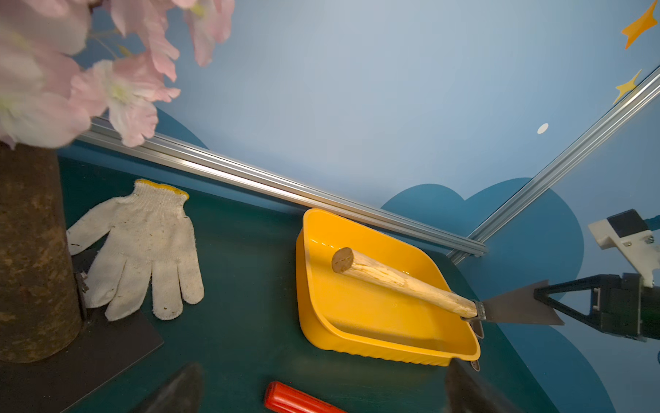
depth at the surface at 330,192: 19.9 inches
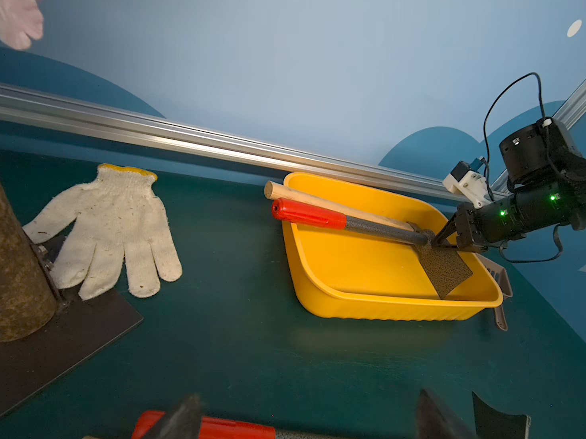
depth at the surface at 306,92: 17.7 inches
